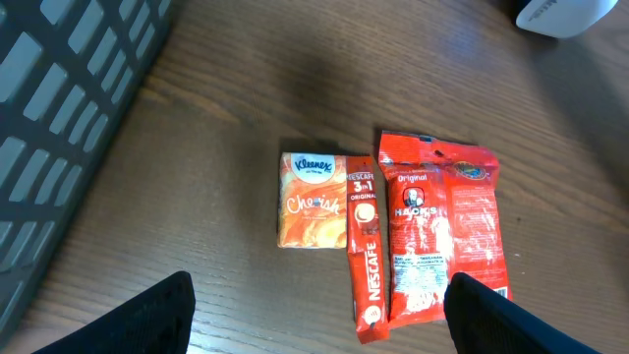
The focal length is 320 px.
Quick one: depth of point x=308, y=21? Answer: 310 mm
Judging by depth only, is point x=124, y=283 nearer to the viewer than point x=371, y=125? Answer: Yes
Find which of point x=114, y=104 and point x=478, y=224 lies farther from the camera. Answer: Point x=478, y=224
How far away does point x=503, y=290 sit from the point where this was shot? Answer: 267 mm
